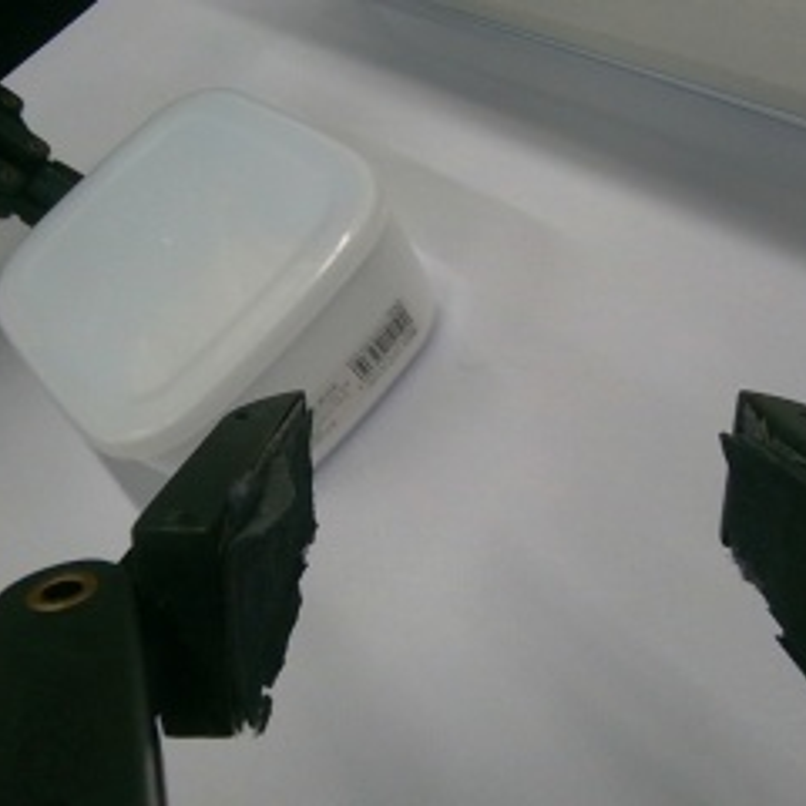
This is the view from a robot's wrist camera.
A gripper closing on the container needs an opening of about 10.8 centimeters.
The camera sees the container at a depth of 20.8 centimeters.
